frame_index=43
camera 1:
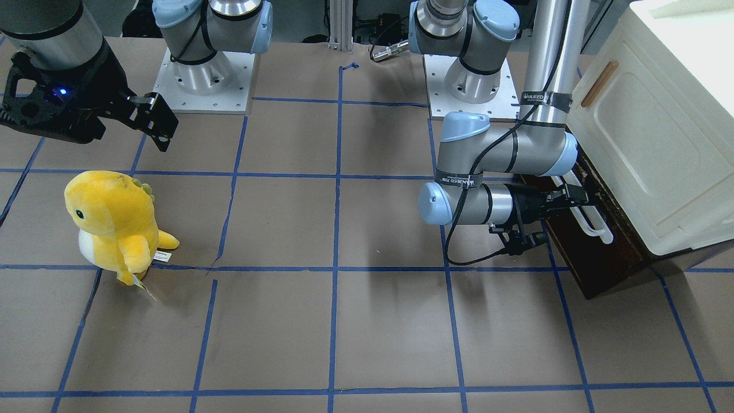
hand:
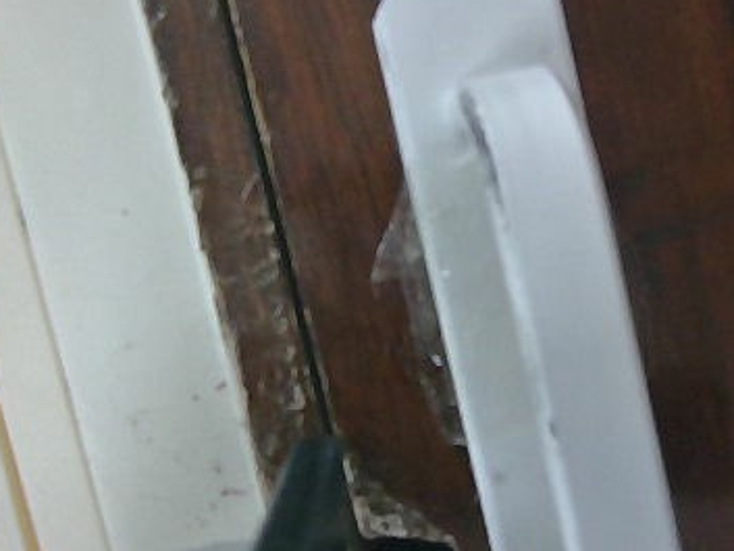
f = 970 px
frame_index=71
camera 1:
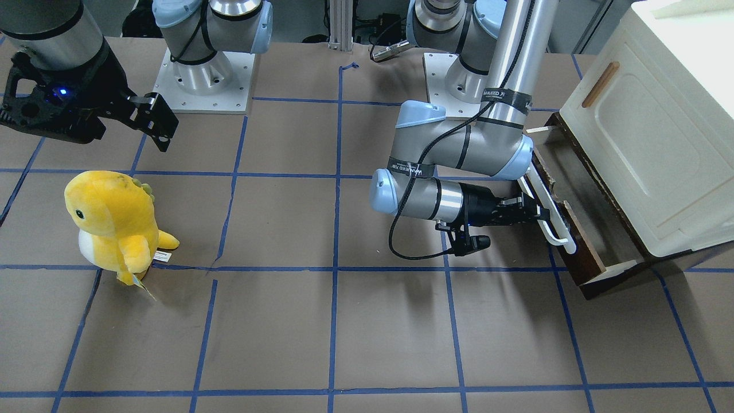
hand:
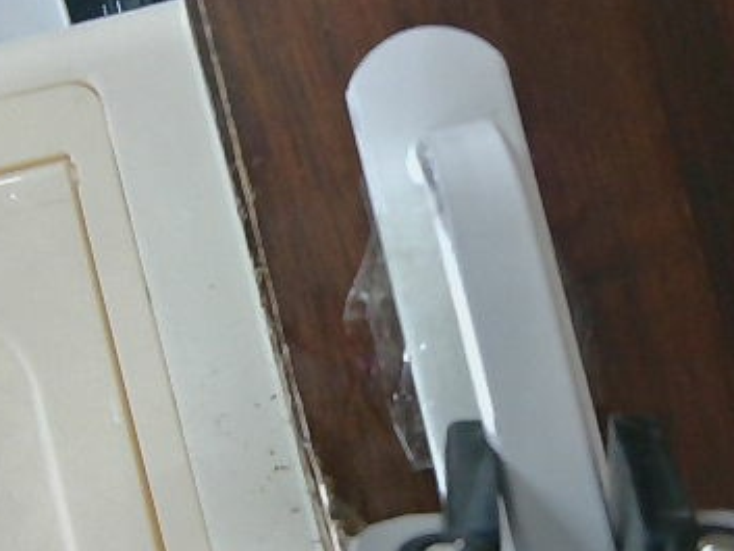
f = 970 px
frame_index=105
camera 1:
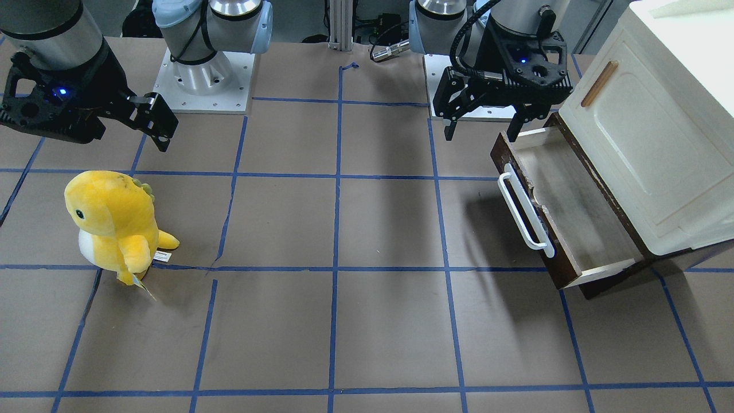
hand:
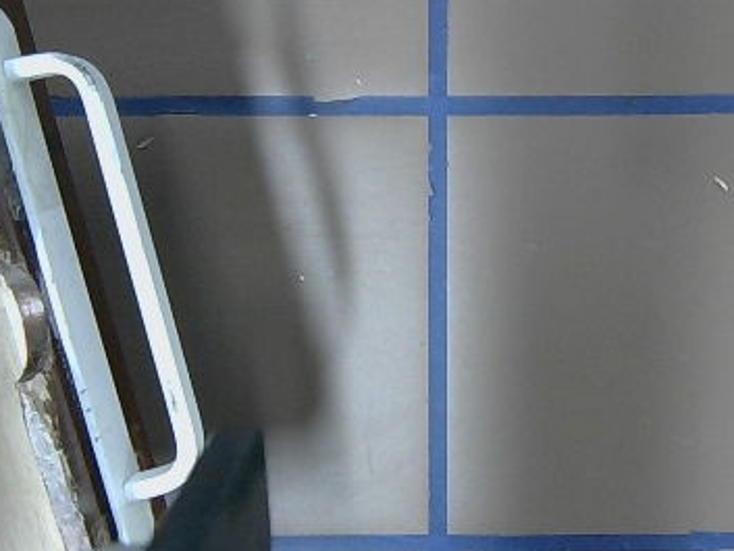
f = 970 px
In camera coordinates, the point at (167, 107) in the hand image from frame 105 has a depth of fifty centimetres.
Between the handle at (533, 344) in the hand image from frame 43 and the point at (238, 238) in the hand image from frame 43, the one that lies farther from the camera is the point at (238, 238) in the hand image from frame 43.
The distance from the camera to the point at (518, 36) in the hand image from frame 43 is fifteen centimetres.
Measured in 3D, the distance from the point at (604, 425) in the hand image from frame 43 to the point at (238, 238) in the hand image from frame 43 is seven centimetres.
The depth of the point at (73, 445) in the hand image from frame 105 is thirty-seven centimetres.
